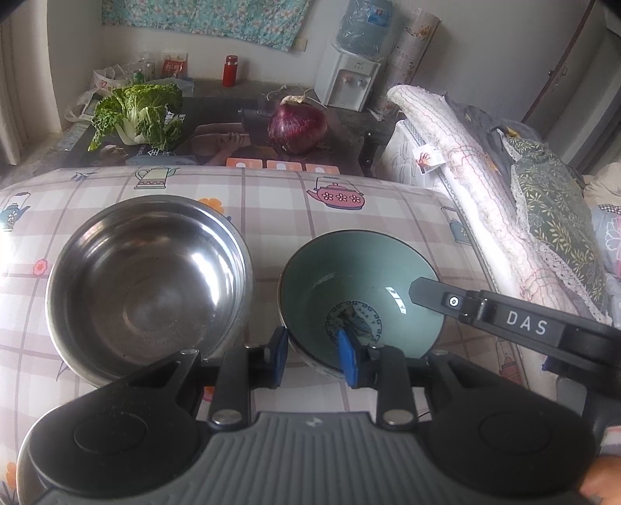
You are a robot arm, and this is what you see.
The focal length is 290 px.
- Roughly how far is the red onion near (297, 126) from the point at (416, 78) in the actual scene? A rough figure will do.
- 172 cm.
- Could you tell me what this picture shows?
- A black gripper with blue tips reaches over a table with a metal bowl and a green bowl on a checked cloth, with leafy greens, a red onion, a water dispenser and some bedding further back.
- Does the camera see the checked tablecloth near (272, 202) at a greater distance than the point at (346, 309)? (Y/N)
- Y.
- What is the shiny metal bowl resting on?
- A checked tablecloth
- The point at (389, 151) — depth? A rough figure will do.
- 67 cm.
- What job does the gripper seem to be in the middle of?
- Probably handling bowls on a table
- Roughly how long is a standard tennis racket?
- About 69 cm (27 inches)
